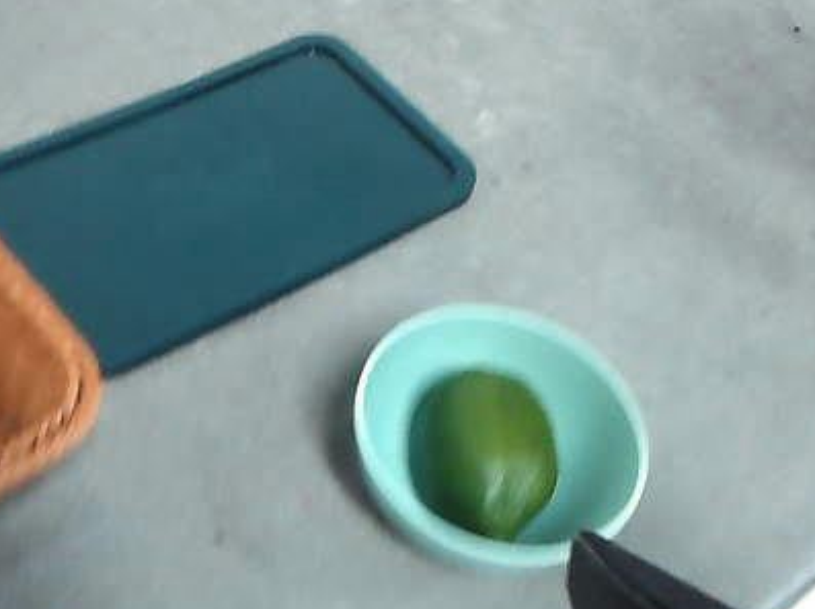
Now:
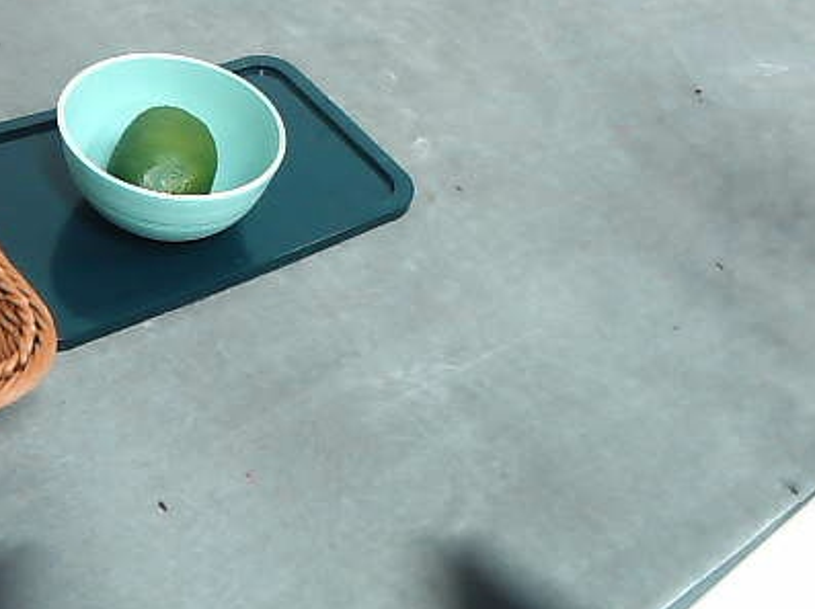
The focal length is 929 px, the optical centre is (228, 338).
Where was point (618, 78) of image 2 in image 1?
[706, 21]
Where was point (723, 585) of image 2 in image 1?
[811, 600]
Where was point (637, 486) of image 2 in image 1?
[719, 495]
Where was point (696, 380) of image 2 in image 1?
[787, 369]
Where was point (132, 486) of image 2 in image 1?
[188, 520]
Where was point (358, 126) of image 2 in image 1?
[416, 103]
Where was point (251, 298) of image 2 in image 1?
[305, 307]
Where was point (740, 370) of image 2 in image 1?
out of view
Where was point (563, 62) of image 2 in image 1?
[643, 7]
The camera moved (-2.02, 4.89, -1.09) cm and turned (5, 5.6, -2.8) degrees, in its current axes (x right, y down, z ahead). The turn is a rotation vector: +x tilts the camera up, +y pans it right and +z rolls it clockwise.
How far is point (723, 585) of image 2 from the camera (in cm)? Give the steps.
Same point in image 1: (811, 600)
Lens distortion: small
Without the rotation = (811, 600) rotated by (-5, -5.6, 2.8) degrees = (691, 699)
Disparity in y = 699 - 585 = 114 px
Pixels from centre = 699 - 338 = 361 px
Depth = (focal length * move down - pixels from centre * move ahead) / disparity = (929 * 4.89 - 361 * (-1.09)) / 114 = (4542.81 - (-393.49)) / 114 = 4936.3 / 114 = 43.3 cm
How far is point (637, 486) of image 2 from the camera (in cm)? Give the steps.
Same point in image 1: (719, 495)
Lens distortion: small
Without the rotation = (719, 495) rotated by (-5, -5.6, 2.8) degrees = (607, 592)
Disparity in y = 592 - 486 = 106 px
Pixels from centre = 592 - 338 = 254 px
Depth = (focal length * move down - pixels from centre * move ahead) / disparity = (929 * 4.89 - 254 * (-1.09)) / 106 = (4542.81 - (-276.86)) / 106 = 4819.67 / 106 = 45.5 cm
